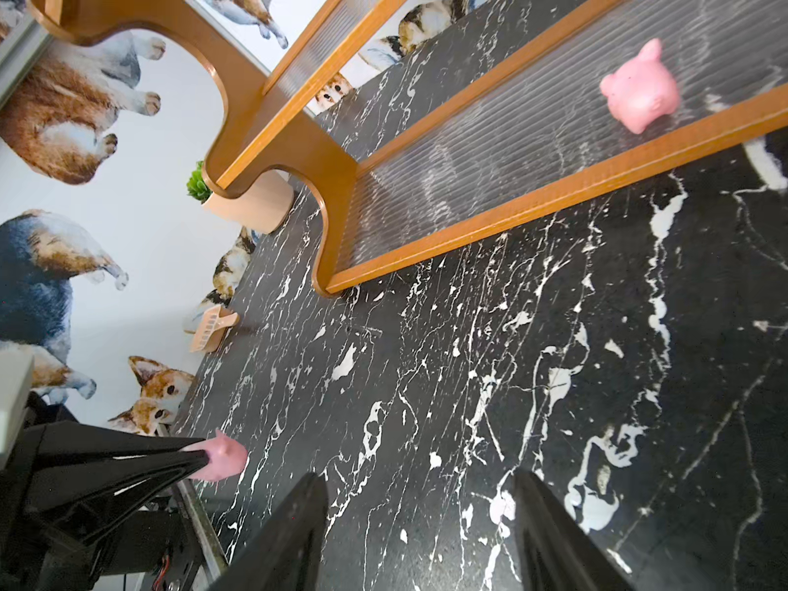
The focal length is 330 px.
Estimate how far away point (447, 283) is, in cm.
29.2
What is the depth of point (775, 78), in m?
0.181
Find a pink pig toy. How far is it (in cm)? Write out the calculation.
Location: (641, 93)
Endpoints: (626, 62), (660, 115)
Size in pixels = sqrt((660 - 626)^2 + (115 - 62)^2) = 63 px
True size ≈ 3.7 cm
Depth = focal length * true size / size in pixels = 330 * 3.7 / 63 = 19.4 cm
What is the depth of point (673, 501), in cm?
14.7
